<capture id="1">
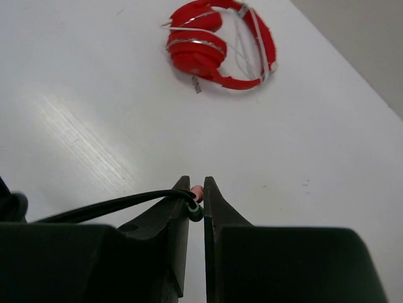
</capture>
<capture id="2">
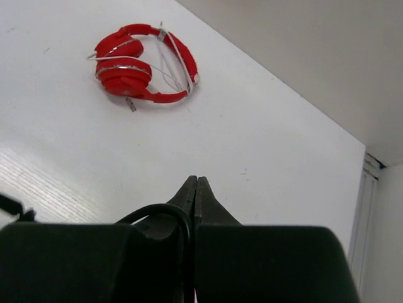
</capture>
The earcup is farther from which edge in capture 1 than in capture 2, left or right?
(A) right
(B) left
(B) left

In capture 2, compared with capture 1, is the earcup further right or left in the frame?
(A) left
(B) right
(A) left

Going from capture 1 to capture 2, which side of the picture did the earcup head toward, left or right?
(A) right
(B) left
(B) left

